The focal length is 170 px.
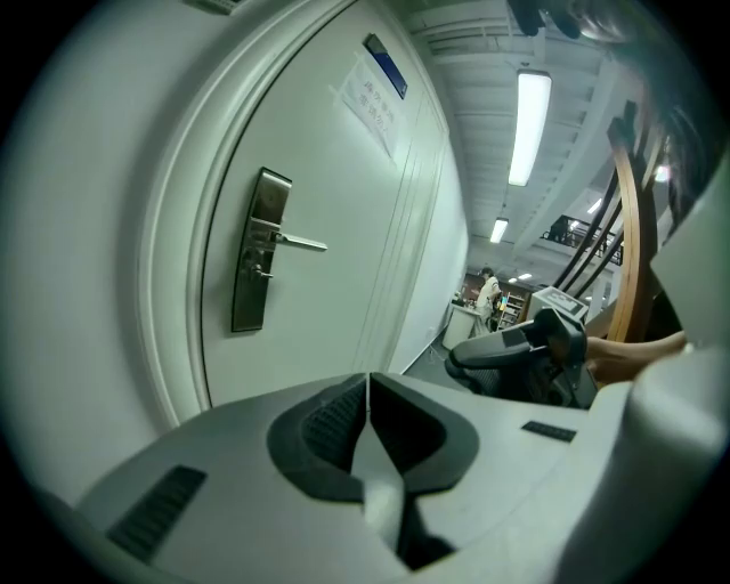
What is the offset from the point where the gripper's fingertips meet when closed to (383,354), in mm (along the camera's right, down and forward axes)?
(104, 324, 874)

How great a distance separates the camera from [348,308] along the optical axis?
0.585m

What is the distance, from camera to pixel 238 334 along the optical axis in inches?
11.96

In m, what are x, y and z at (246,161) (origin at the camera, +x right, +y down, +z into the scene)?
(-0.204, -0.224, 0.221)

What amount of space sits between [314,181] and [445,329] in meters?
3.802

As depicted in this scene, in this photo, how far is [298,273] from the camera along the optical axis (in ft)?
1.267

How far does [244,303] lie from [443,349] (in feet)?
9.547

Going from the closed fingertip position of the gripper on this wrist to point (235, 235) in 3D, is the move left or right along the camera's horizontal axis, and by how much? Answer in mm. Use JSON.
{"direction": "left", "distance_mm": 234}

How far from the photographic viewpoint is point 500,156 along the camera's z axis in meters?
1.260

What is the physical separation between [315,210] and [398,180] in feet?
1.371

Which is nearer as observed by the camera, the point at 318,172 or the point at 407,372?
the point at 318,172

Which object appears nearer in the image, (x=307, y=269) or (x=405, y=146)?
(x=307, y=269)

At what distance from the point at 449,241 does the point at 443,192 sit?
2.183 ft

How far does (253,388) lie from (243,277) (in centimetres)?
28.6

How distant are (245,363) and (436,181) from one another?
47.27 inches

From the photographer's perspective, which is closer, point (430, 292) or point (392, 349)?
point (392, 349)

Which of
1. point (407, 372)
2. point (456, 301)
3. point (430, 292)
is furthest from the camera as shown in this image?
point (456, 301)

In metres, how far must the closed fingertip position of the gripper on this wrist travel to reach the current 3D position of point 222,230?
0.316

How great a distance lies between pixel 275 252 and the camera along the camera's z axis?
0.326m

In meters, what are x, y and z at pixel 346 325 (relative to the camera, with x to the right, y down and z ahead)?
(-0.067, 0.125, 0.604)

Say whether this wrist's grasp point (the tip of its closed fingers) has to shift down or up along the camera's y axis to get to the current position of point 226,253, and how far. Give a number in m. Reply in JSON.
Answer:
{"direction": "up", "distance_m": 0.118}

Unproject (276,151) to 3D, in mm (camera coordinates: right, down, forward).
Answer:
(-167, -265, 253)

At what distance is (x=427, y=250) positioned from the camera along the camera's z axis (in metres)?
1.084

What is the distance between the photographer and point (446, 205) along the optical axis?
1.240 metres

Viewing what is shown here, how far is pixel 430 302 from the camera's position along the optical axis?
63.81 inches

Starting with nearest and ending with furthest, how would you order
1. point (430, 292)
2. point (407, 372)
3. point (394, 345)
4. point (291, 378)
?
point (291, 378), point (394, 345), point (430, 292), point (407, 372)

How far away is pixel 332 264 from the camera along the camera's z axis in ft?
1.532
